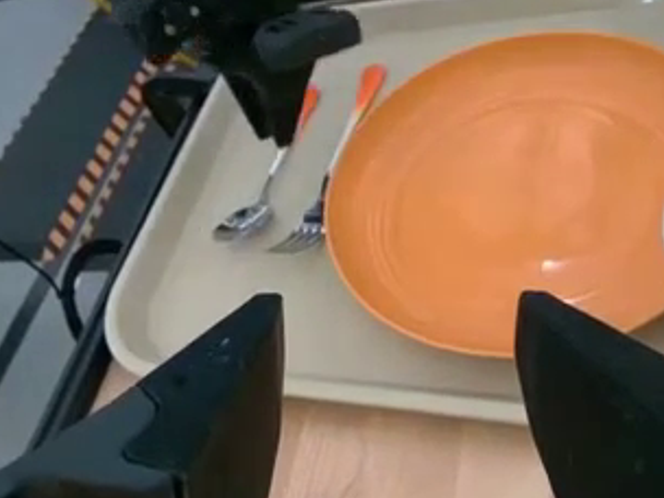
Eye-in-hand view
I want to know how far the spot at <81, 73> is from the camera. Give it in centimetres. Return JSON.
Answer:
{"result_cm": 257.6}
In three-dimensional space, how far apart are the spot at <309, 101> and the spot at <247, 400> (centimetres)? Return JSON.
Answer:
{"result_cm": 51.5}
closer to camera: the spot at <527, 84> or the spot at <75, 79>? Return JSON.
Answer:
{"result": "spot at <527, 84>"}
If you measured straight from the spot at <160, 217> to the spot at <81, 73> with a ruler, what would you get (centimetres)? Return JSON.
Answer:
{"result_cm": 226.9}
Quick one: the spot at <247, 400> or the spot at <112, 302>, which is farther out from the camera? Return JSON.
Answer:
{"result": "spot at <112, 302>"}
What is the distance between the camera and the spot at <160, 217> (centimetres)? Return JSON.
Answer:
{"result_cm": 54.1}
How far back from the lens is the spot at <309, 101> (centimetres)? Return JSON.
Answer:
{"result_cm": 57.5}
